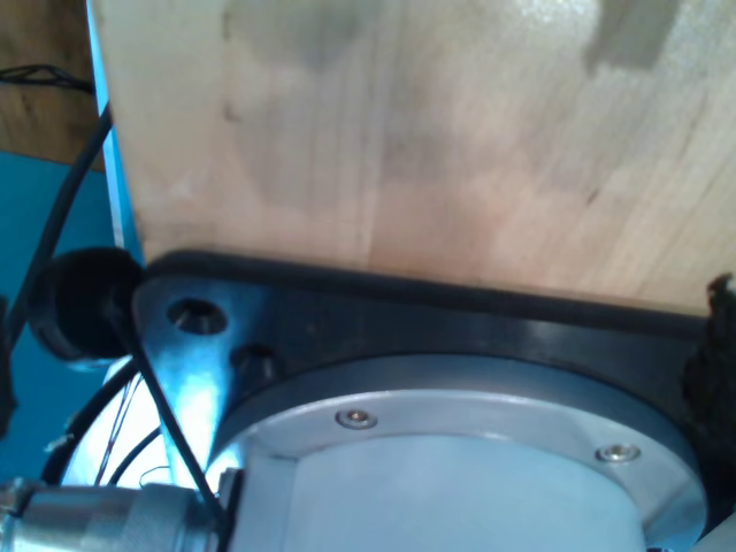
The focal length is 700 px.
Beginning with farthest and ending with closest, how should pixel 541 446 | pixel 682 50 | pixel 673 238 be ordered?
pixel 541 446 > pixel 673 238 > pixel 682 50

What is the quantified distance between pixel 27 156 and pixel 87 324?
1.189 meters

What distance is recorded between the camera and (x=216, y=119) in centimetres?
11.1

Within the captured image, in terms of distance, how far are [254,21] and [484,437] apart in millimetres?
88

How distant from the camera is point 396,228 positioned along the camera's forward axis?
12.5 centimetres

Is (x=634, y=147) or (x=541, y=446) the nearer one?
(x=634, y=147)

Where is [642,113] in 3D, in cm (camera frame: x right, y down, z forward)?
(4.1, -2.5, 10.4)

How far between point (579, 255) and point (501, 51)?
44mm

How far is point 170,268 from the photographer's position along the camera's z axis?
0.436 feet

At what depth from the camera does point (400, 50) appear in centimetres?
9.9

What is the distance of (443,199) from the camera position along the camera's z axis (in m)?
0.119

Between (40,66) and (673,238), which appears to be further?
(40,66)

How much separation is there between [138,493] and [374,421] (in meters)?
0.057

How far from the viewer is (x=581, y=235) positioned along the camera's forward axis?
0.123 meters

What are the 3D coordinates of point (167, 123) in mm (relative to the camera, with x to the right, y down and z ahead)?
(-31, -25, 112)

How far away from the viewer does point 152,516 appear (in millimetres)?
150

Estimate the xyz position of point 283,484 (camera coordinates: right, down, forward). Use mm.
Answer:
(-17, 43, 148)

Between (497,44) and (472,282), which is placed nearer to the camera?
(497,44)

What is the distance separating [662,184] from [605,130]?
1.5 cm

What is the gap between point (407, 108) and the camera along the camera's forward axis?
10.6cm

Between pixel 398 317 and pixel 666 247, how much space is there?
4.9 centimetres

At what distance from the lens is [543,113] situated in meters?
0.105

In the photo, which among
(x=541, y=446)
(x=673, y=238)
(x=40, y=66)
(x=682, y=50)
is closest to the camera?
(x=682, y=50)
